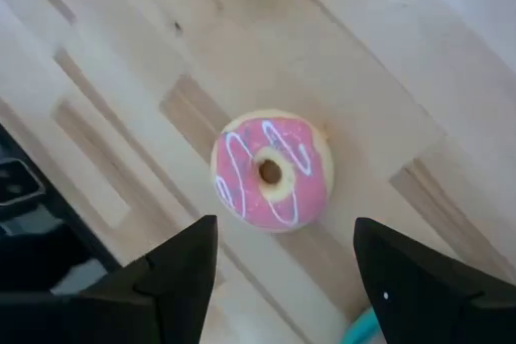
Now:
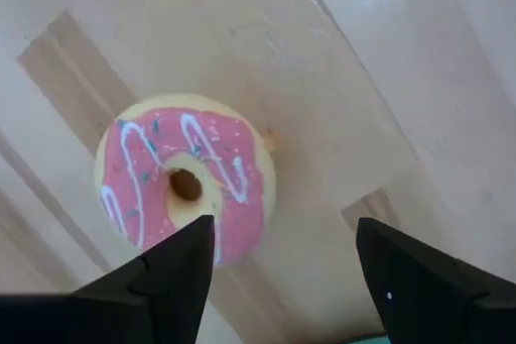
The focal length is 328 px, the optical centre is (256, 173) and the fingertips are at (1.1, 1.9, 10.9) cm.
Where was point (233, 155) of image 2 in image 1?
[298, 143]
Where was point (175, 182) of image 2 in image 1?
[262, 171]
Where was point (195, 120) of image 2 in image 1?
[271, 124]
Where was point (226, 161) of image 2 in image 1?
[294, 148]
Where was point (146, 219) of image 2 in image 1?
[246, 196]
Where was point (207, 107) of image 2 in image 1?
[277, 115]
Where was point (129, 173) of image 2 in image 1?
[233, 165]
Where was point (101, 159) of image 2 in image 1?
[214, 161]
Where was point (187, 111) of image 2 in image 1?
[265, 119]
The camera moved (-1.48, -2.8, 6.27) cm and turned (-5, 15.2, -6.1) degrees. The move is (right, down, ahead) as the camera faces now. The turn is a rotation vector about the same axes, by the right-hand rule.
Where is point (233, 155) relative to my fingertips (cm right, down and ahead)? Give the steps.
Same point in image 1: (298, 143)
Lens distortion: small
With the camera's turn undone = (298, 143) rotated by (5, -15.2, 6.1) degrees = (215, 114)
Shift in y = 114 - 155 = -41 px
Pixels from centre = 114 - 173 = -59 px
Depth = (focal length · move down - pixels from centre · move ahead) / shift = (328 · (-2.8) - (-59) · 6.27) / (-41) = (-918.4 - (-369.93)) / (-41) = -548.47 / (-41) = 13.4 cm
Right of the camera = (x - centre x) · depth / focal length = (233 - 256) · 13.4 / 328 = -0.9 cm
Down from the camera = (y - centre y) · depth / focal length = (155 - 173) · 13.4 / 328 = -0.7 cm
From the fingertips = (right, down, depth) - fingertips = (-0.9, -0.7, 13.4) - (1.1, 1.9, 10.9) = (-2.0, -2.6, 2.5) cm
Would the fingertips close on that exact spot? no
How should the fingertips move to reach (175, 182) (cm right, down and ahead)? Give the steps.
Same point in image 1: (262, 171)
Lens distortion: small
With the camera's turn undone = (262, 171) rotated by (5, -15.2, 6.1) degrees = (175, 138)
Shift in y = 138 - 182 = -44 px
Pixels from centre = 138 - 173 = -35 px
Depth = (focal length · move down - pixels from centre · move ahead) / shift = (328 · (-2.8) - (-35) · 6.27) / (-44) = (-918.4 - (-219.45)) / (-44) = -698.95 / (-44) = 15.9 cm
Right of the camera = (x - centre x) · depth / focal length = (175 - 256) · 15.9 / 328 = -3.9 cm
Down from the camera = (y - centre y) · depth / focal length = (182 - 173) · 15.9 / 328 = 0.4 cm
From the fingertips = (right, down, depth) - fingertips = (-3.9, 0.4, 15.9) - (1.1, 1.9, 10.9) = (-5.0, -1.5, 5.0) cm
Would the fingertips close on that exact spot? no
